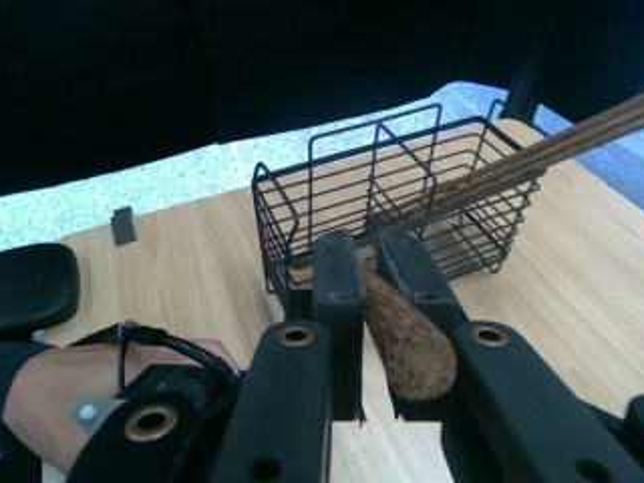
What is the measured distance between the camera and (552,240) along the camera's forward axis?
0.445 metres

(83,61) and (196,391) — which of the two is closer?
(196,391)

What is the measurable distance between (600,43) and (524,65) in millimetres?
244

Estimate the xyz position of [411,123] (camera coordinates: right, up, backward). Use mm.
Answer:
(307, 403, -1494)

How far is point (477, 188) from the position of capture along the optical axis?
335 millimetres

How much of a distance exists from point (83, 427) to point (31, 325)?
17.8 cm

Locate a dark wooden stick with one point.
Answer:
[409,349]

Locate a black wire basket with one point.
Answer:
[403,190]

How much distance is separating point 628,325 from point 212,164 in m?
1.394

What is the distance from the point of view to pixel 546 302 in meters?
0.391

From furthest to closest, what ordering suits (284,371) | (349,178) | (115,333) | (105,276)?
(349,178)
(105,276)
(115,333)
(284,371)

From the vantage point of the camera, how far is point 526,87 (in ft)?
4.680

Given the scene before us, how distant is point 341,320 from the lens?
7.8cm

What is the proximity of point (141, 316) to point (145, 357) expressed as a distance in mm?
145

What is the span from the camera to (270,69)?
3.981 ft

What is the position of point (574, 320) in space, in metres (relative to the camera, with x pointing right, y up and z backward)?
(0.220, -0.069, -0.377)

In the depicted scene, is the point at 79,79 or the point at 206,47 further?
the point at 206,47

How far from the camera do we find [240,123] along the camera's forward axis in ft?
4.223

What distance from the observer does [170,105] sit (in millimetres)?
1165
